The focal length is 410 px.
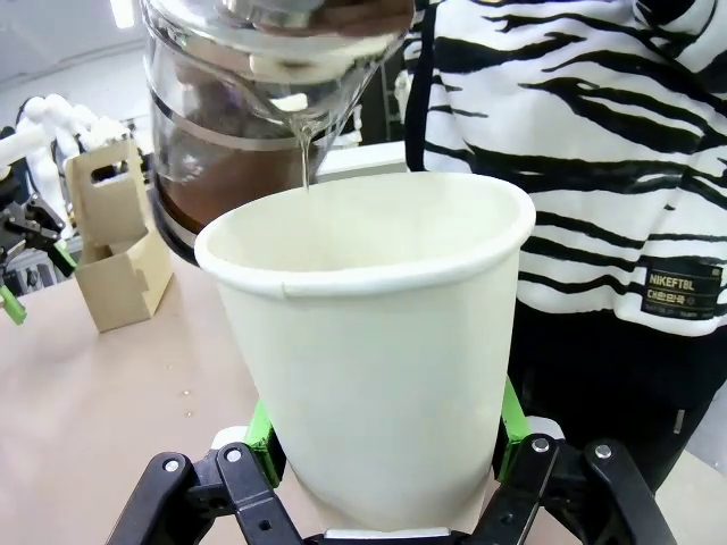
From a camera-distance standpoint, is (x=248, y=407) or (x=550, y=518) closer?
(x=550, y=518)

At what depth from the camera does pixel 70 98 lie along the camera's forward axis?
14.844 feet

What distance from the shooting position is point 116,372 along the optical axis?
1.210 feet

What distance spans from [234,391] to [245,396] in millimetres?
15

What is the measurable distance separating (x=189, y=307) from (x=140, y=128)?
610.0 centimetres

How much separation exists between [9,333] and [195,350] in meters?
0.393

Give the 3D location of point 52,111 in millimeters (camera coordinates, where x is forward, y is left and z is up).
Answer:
(1492, 1532, 836)

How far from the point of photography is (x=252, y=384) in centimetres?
34.0

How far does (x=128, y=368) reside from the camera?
1.232 feet

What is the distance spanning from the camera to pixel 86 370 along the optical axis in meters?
0.374

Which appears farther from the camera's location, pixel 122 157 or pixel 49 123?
pixel 49 123

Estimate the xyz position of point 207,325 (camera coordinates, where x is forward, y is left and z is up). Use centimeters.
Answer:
(44.5, 17.8, -5.0)

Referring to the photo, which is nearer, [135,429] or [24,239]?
[135,429]

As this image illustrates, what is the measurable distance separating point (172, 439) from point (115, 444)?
53 mm

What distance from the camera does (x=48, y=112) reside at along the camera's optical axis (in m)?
1.466

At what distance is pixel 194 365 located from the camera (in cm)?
37.3

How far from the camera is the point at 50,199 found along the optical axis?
155.7cm
